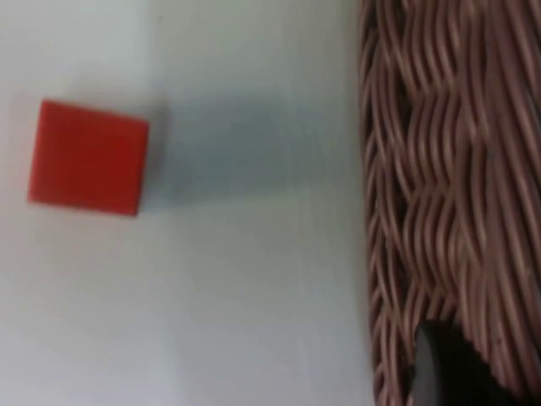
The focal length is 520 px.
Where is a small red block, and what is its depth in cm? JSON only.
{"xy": [89, 152], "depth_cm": 15.0}
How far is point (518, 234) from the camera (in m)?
0.084
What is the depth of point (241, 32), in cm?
19.6
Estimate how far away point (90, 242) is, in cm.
17.5
